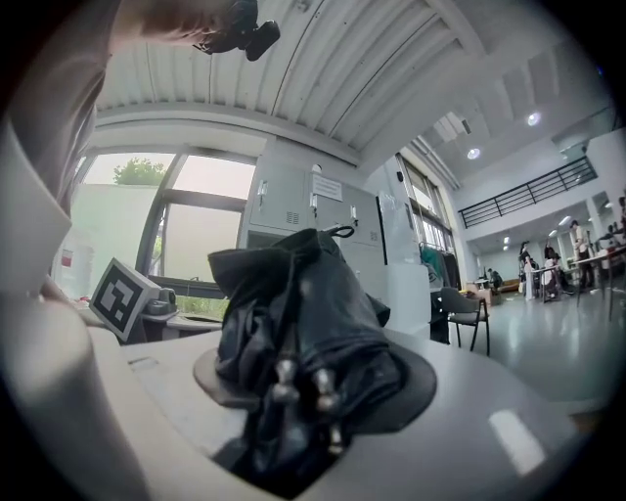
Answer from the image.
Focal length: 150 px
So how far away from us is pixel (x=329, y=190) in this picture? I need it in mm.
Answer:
Roughly 909 mm from the viewpoint.
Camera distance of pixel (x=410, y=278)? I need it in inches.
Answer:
The camera is 40 in from pixel (x=410, y=278).
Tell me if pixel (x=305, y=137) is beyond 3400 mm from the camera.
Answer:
No
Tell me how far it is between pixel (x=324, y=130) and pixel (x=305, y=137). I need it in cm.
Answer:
My estimate is 31 cm.
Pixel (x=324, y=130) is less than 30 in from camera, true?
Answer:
No
